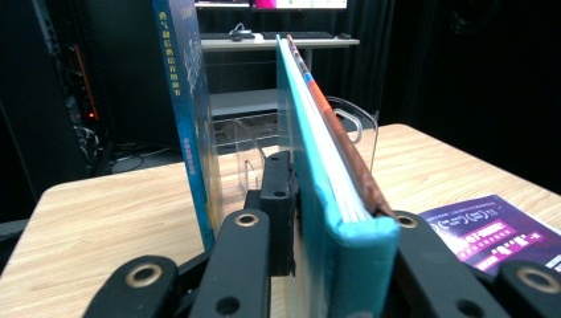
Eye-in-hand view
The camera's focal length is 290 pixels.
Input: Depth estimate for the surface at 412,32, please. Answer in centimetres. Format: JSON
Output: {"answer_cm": 142.8}
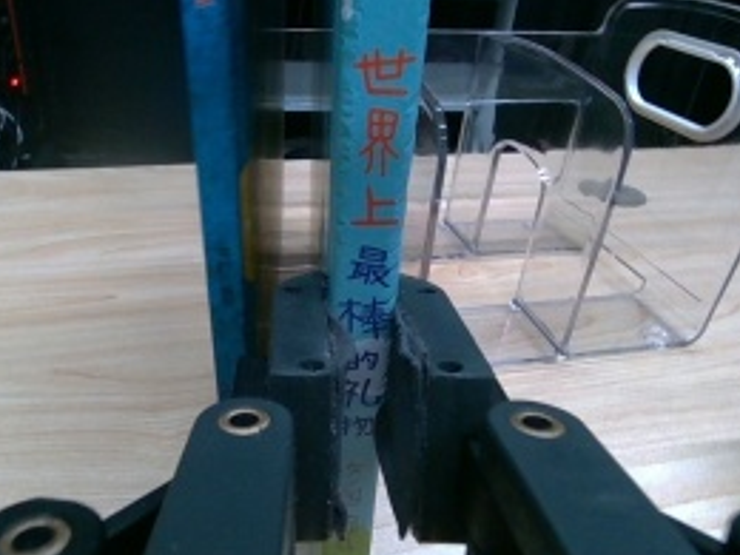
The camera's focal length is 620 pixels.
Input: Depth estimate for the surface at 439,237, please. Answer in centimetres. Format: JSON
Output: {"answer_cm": 40.4}
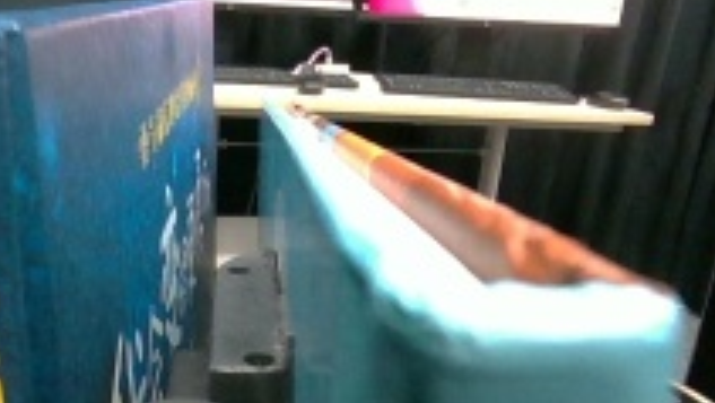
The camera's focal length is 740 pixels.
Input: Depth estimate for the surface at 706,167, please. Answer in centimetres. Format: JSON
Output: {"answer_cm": 250.8}
